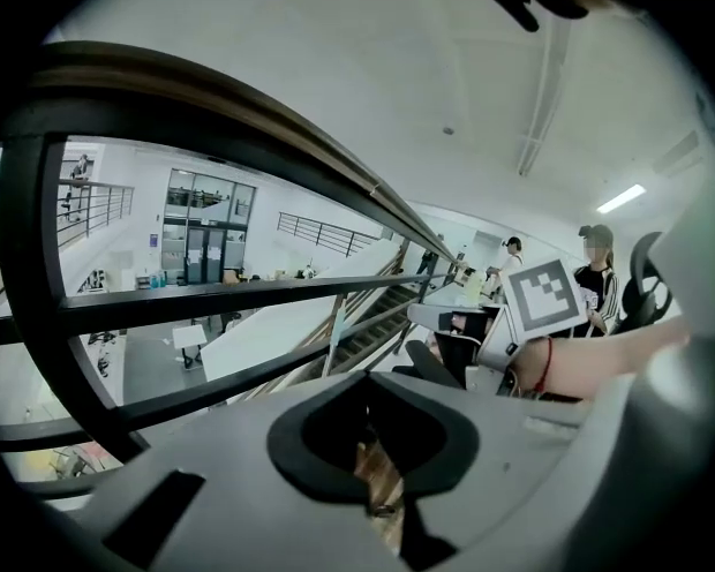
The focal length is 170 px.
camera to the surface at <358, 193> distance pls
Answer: It's 27.9 centimetres away.
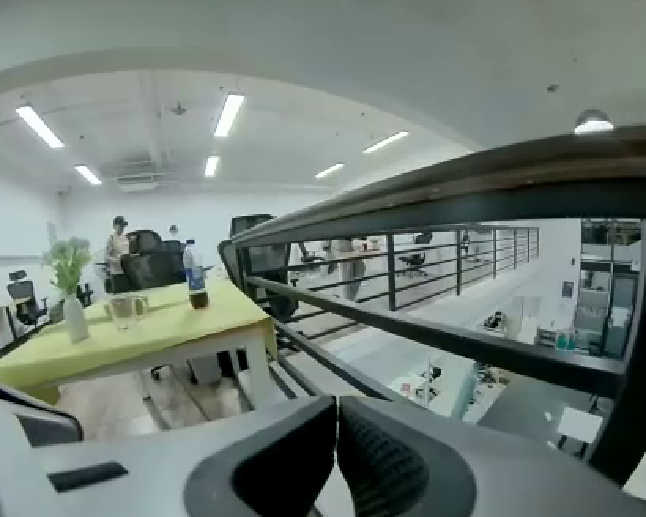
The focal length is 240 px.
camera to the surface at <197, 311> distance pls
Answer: It's 71.4 centimetres away.
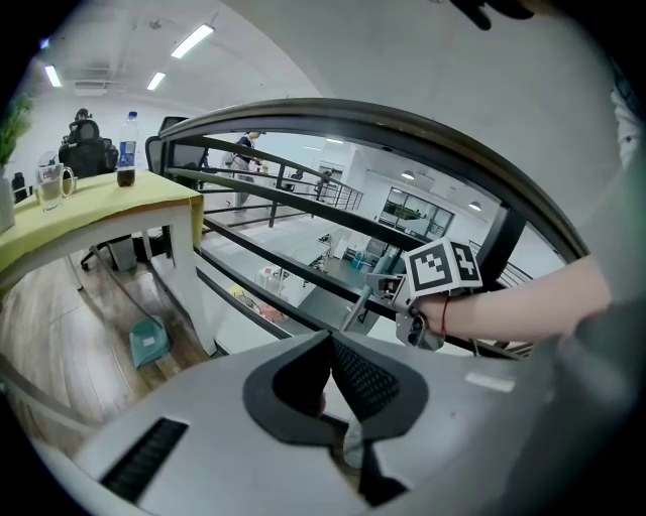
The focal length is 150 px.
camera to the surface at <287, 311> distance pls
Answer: It's 49.7 centimetres away.
